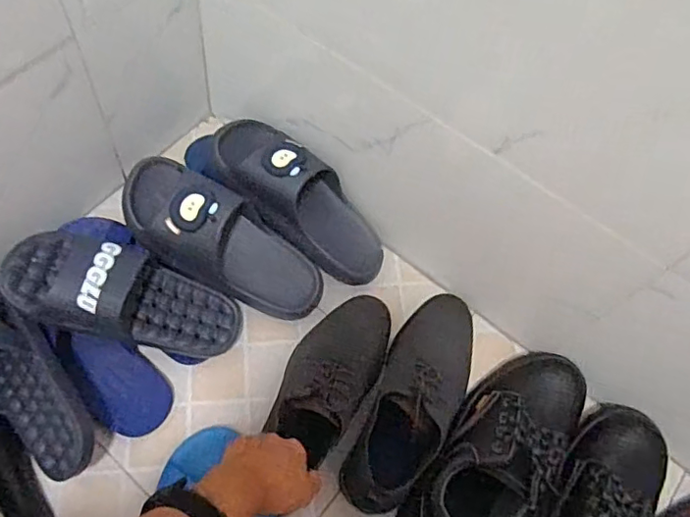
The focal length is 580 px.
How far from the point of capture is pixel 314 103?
0.75m

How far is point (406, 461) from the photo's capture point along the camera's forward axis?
624 millimetres

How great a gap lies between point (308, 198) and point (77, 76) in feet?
1.02

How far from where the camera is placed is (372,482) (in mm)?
615

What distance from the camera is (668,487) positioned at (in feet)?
2.33

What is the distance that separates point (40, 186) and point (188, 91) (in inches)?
9.91

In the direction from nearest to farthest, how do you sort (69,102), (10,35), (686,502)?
(10,35)
(69,102)
(686,502)

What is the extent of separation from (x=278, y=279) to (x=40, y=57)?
1.229 feet

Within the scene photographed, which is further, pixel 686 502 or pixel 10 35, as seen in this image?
pixel 686 502

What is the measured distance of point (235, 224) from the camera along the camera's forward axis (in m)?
0.72

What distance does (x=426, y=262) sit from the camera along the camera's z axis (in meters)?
0.80

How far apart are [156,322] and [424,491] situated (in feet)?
1.18

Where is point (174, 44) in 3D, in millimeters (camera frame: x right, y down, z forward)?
(-225, -281, 726)

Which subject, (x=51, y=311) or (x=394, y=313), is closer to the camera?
(x=51, y=311)

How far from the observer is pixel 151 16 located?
2.176ft

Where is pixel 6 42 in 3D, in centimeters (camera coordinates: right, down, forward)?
(-33.5, -21.3, 53.4)

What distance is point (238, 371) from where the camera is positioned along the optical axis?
736 millimetres

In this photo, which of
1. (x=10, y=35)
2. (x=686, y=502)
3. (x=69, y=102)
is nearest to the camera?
(x=10, y=35)

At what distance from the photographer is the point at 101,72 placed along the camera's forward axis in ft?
2.12

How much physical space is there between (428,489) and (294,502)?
0.559ft

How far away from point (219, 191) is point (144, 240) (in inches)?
4.55

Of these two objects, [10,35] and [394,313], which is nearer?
[10,35]

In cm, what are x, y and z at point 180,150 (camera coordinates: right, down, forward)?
(-26.3, -17.1, 88.3)
